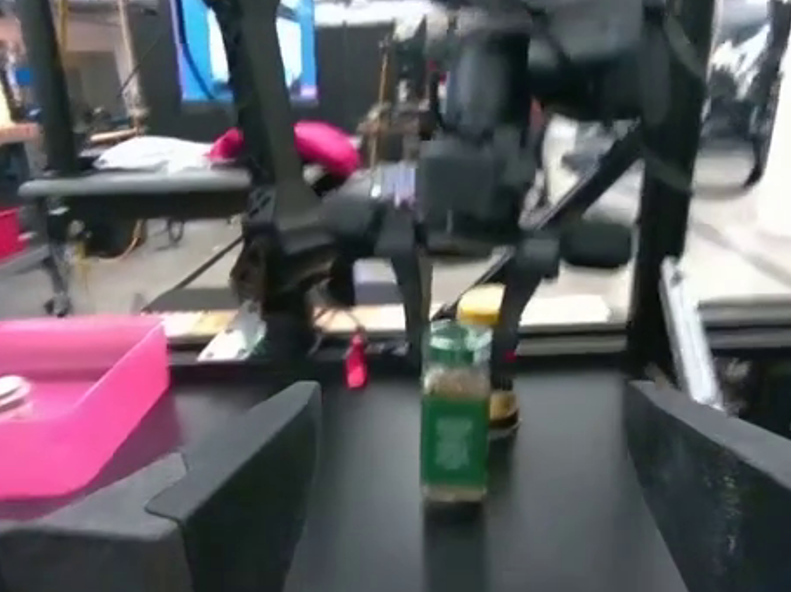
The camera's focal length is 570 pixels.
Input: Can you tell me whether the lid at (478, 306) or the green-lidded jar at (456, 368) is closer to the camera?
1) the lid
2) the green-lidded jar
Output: 2) the green-lidded jar
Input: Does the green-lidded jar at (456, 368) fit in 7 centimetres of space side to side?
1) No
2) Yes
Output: 2) Yes
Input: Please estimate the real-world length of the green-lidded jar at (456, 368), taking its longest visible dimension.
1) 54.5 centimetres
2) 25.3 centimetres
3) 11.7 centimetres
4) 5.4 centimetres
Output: 3) 11.7 centimetres
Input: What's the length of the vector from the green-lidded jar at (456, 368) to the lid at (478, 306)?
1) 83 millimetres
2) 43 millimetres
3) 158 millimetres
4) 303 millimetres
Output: 1) 83 millimetres
